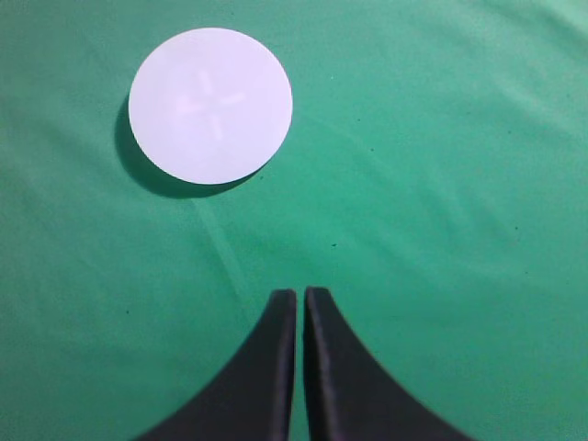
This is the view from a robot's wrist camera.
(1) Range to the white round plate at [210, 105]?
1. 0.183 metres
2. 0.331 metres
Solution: 2. 0.331 metres
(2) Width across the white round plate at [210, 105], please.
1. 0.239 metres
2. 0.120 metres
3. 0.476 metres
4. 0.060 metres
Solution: 2. 0.120 metres
